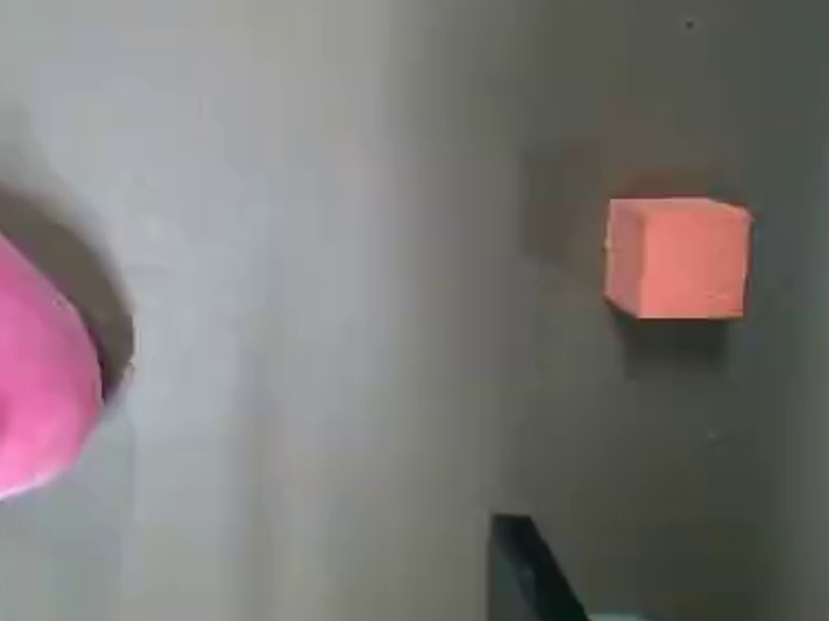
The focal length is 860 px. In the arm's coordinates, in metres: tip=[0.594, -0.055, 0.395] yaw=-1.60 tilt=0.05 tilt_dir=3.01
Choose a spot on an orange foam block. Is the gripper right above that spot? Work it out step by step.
Orange foam block: at (677, 250)
Going straight down, the gripper lands at: (287, 219)
Gap right in the picture ≈ 0.224 m
Gap up in the picture ≈ -0.010 m
Picture right, in the arm's axes = (cos(yaw), sin(yaw)) = (cos(-1.60), sin(-1.60)) = (-0.029, -1.000)
Picture up, in the arm's axes = (-sin(yaw), cos(yaw)) = (1.000, -0.029)
Move = gap right × picture right + gap up × picture up = 0.224 × (-0.029, -1.000) + (-0.010) × (1.000, -0.029) = (-0.016, -0.224) m
New position = tip + move = (0.594, -0.055) + (-0.016, -0.224) = (0.578, -0.279) m
Distance to move = √((-0.016)² + (-0.224)²) = 0.225 m
Lined up (within 0.02 m)? 0.225 ≥ 0.02, so no
